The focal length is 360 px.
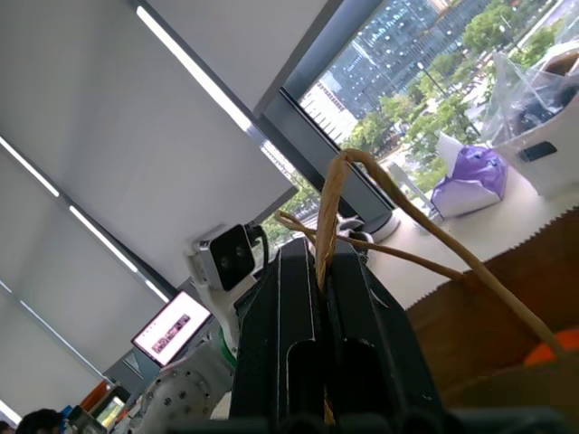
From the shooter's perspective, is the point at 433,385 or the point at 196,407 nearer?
the point at 433,385

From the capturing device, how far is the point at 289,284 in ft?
0.239

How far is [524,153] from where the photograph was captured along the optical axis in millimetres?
436

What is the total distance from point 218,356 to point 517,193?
45.9 cm

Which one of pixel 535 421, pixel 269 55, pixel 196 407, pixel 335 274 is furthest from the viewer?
pixel 269 55

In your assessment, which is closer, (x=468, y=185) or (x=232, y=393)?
(x=232, y=393)

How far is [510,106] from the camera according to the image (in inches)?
18.01

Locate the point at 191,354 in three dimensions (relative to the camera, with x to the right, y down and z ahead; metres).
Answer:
(-0.076, 0.112, 0.292)

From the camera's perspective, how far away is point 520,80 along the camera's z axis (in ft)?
1.508

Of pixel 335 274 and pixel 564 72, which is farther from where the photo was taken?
pixel 564 72

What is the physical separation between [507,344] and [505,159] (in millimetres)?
349

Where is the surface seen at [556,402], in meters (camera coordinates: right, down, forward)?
(0.109, 0.075, 0.143)

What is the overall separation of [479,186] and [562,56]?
19.2 centimetres

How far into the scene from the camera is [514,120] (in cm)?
44.8

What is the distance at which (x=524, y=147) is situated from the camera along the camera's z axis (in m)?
0.432

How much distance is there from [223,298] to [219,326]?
53 millimetres

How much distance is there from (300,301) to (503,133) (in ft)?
1.617

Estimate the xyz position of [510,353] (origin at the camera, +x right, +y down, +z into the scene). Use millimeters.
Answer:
(123, 75, 195)

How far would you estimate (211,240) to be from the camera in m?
0.249

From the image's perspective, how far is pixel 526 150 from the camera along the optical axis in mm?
431

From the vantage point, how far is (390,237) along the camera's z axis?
2.381ft

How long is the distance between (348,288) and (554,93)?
1.578 feet

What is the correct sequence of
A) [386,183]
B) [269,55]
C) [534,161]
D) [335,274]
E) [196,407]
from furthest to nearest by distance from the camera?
[269,55], [534,161], [196,407], [386,183], [335,274]
